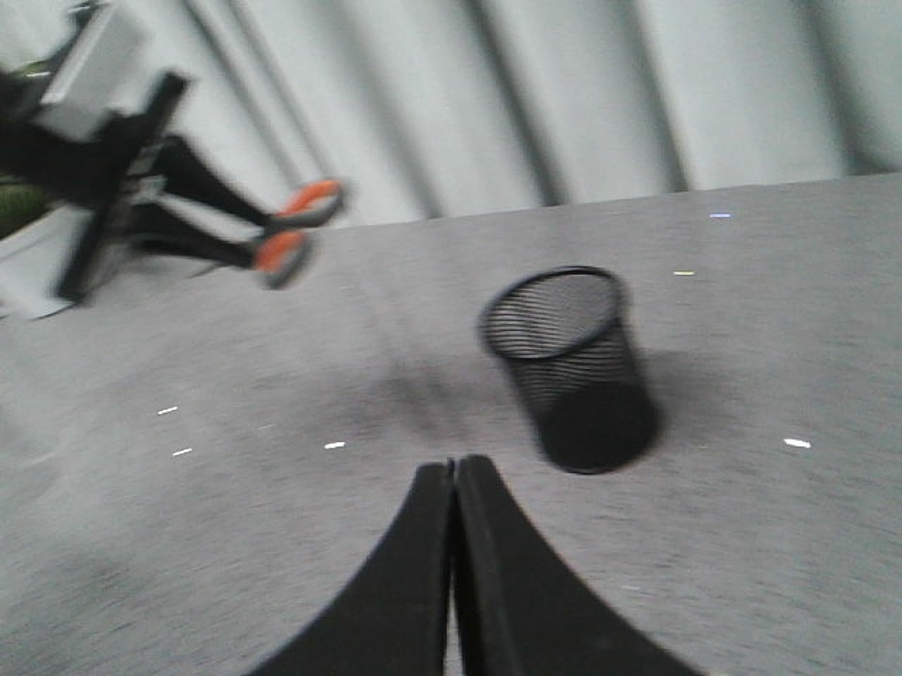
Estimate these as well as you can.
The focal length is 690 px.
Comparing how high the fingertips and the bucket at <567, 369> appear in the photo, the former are lower.
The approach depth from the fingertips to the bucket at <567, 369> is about 9 in.
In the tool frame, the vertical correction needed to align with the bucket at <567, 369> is 3 in down.
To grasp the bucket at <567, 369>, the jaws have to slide right.
